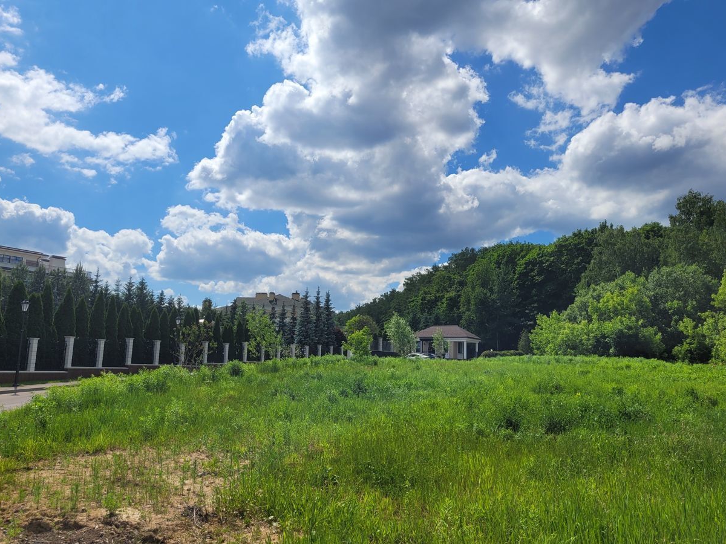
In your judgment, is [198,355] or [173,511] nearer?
[173,511]

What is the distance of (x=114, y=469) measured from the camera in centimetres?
683

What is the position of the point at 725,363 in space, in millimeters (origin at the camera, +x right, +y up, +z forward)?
(23753, -6024, 29429)

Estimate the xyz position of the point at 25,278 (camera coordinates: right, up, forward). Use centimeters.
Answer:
(-4610, -100, 6185)

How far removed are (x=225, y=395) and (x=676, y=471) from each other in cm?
1200

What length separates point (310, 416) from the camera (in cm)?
1074

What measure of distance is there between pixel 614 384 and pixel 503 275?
62.1 metres

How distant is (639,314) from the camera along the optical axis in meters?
39.4

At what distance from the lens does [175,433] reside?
30.8ft

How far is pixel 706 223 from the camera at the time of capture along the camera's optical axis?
184 ft

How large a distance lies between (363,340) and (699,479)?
37512 millimetres

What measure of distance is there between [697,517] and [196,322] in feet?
139

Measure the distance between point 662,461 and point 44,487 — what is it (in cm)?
904

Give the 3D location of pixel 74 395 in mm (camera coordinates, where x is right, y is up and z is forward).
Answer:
(-7664, -3299, 12021)

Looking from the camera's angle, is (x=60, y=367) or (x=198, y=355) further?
(x=198, y=355)

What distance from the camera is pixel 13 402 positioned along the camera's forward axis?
17.0 metres

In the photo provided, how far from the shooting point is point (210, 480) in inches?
268

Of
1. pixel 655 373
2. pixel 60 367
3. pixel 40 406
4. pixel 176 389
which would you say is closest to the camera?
pixel 40 406

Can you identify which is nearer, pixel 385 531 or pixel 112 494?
pixel 385 531

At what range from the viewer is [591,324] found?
39.4m

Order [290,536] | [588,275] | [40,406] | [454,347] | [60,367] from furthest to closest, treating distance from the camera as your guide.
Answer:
[454,347]
[588,275]
[60,367]
[40,406]
[290,536]

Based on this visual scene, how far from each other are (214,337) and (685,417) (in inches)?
1646

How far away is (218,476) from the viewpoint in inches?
273
